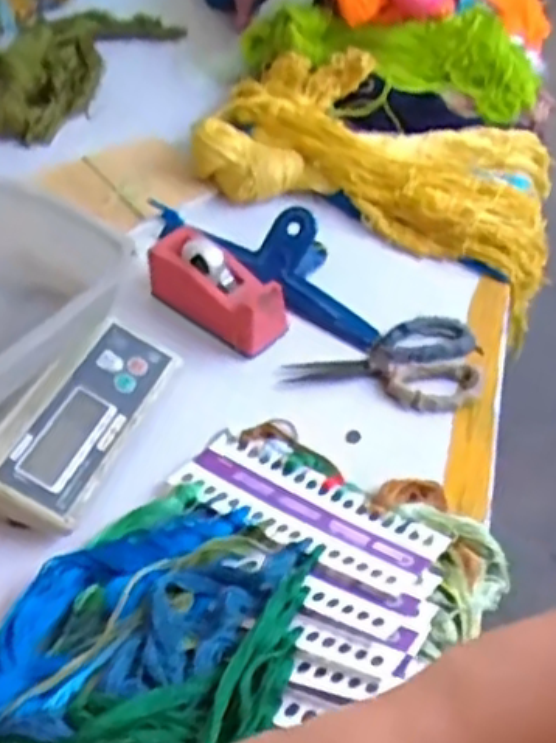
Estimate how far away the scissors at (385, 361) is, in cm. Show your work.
Edges: (281, 366), (478, 367)
True size across the view ≈ 20.1 cm
Apparent size = √((478 − 281)² + (367 − 366)²) = 197 px
Focal length ≈ 880 px
Distance from the camera = focal length × true size ÷ apparent size = 880 × 20.1 ÷ 197 = 89.8 cm
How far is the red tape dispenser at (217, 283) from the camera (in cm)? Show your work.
Edges: (151, 246), (284, 334)
True size across the view ≈ 16.5 cm
Apparent size = √((284 − 151)² + (334 − 246)²) = 159 px
Distance from the camera = focal length × true size ÷ apparent size = 880 × 16.5 ÷ 159 = 91.3 cm
